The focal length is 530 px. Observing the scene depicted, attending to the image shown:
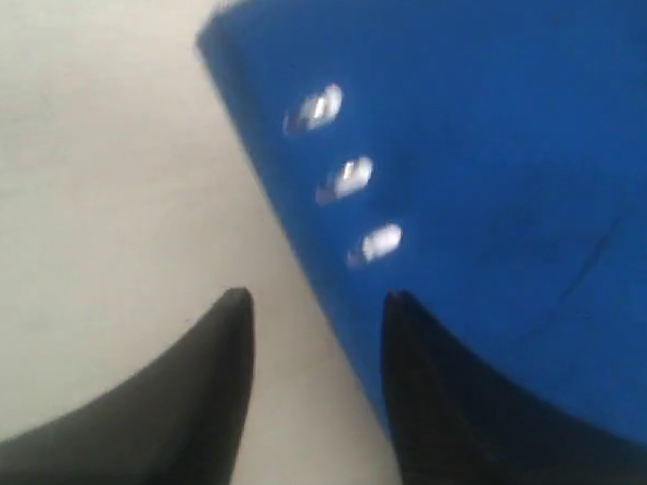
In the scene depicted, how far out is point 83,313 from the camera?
0.199 m

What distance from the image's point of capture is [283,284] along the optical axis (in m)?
0.221

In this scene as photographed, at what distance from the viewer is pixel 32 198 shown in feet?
0.686

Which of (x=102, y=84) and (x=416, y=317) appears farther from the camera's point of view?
(x=102, y=84)

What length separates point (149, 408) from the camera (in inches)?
2.74

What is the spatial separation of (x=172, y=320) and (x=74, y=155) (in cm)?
8.0

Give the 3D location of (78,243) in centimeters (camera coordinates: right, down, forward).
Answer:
(-9.3, 0.0, 20.7)

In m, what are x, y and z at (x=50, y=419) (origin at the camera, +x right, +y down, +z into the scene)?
(-0.090, 0.058, 0.184)

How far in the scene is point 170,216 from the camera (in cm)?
21.9

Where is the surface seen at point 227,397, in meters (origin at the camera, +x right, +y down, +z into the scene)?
(-0.016, 0.026, 0.092)

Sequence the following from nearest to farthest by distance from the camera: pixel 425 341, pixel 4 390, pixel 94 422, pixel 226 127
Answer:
pixel 94 422
pixel 425 341
pixel 4 390
pixel 226 127

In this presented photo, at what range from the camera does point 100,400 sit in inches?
2.84

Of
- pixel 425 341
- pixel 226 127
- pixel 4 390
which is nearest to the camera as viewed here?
pixel 425 341

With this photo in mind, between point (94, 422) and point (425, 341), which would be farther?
point (425, 341)

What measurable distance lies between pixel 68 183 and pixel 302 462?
14.0 cm

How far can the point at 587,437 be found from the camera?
6.5 cm

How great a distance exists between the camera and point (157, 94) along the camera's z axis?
23.9 centimetres

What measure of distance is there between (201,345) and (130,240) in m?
0.136

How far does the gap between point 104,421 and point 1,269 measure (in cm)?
16.0

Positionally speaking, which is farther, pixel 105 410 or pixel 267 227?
pixel 267 227

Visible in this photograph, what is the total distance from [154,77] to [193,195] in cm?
6.2

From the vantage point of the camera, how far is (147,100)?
0.775ft

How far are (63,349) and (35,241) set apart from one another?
1.69 inches
